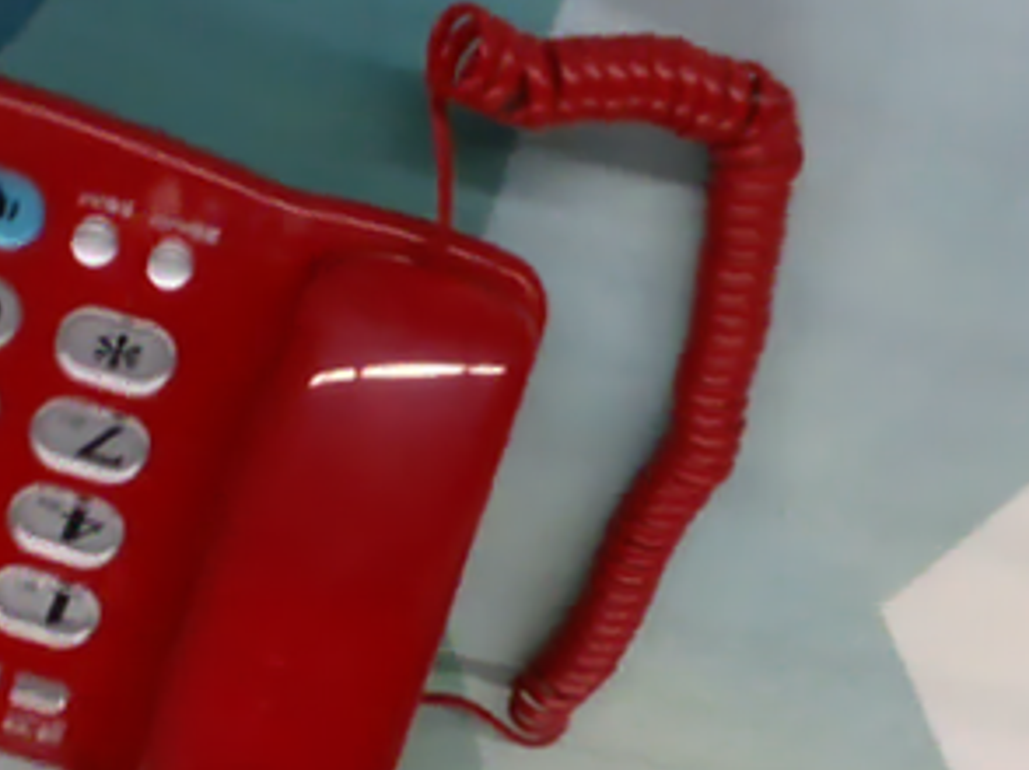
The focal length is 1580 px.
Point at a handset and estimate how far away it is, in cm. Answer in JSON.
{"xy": [351, 502], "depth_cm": 30.2}
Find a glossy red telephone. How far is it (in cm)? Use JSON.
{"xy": [89, 400], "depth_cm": 29.9}
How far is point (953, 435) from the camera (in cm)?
32.6
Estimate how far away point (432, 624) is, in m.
0.316
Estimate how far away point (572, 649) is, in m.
0.345
